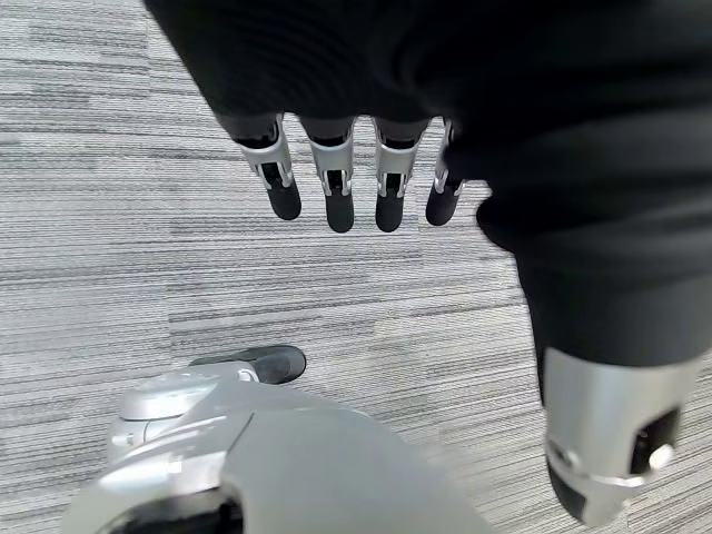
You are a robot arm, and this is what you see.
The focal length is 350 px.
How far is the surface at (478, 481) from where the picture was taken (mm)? Roughly 677 mm.
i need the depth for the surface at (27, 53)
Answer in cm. I'd estimate 49.0 cm.
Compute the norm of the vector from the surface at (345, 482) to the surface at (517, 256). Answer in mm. 87 mm
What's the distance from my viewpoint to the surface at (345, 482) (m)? Somewhere near 0.107 m.
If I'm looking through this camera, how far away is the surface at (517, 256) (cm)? Around 6.0 cm.
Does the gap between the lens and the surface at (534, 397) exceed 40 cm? yes
